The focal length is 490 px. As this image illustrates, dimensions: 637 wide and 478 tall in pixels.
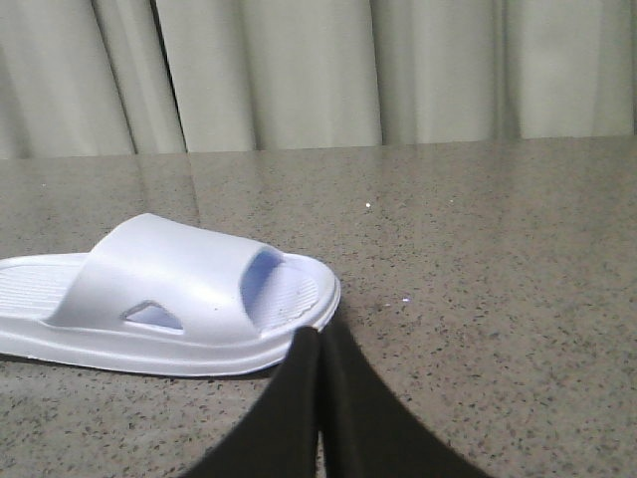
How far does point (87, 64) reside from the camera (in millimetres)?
631

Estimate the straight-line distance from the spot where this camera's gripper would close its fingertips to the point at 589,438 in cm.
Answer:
13.8

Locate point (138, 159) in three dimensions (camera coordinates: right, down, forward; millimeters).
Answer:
(-242, -91, 646)

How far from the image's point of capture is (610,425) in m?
0.198

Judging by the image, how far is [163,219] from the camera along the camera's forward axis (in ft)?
0.962

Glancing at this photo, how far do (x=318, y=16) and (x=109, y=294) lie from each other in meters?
0.449

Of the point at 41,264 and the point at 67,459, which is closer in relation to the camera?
the point at 67,459

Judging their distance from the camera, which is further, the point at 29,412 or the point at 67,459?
the point at 29,412

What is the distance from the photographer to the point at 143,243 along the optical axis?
25.7 cm

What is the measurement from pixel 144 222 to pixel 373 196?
0.235 metres

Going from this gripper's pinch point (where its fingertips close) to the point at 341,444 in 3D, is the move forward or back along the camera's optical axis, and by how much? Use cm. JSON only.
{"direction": "back", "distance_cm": 4.9}

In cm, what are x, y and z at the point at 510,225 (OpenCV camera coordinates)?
(14.4, -0.2, 37.4)

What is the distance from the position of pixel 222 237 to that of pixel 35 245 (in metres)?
0.220

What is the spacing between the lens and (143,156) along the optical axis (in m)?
0.655

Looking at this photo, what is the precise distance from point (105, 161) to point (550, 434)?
2.014ft

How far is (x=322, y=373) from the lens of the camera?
90 mm

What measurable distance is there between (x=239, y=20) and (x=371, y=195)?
30.7cm

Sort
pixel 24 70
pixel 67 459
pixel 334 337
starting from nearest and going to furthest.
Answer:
1. pixel 334 337
2. pixel 67 459
3. pixel 24 70

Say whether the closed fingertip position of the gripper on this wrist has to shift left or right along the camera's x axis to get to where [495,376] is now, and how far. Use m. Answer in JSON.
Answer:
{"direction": "right", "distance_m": 0.079}

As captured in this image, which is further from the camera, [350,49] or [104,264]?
[350,49]

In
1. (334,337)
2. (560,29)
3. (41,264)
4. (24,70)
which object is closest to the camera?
(334,337)

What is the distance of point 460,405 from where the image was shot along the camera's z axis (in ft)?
0.700

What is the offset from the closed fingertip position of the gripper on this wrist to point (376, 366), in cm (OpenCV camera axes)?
(2.6, 3.6, 12.2)

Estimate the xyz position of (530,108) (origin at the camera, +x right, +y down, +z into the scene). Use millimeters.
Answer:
(250, -145, 592)

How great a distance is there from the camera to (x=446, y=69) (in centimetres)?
57.9

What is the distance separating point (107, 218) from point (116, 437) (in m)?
0.287

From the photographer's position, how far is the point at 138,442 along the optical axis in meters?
0.208
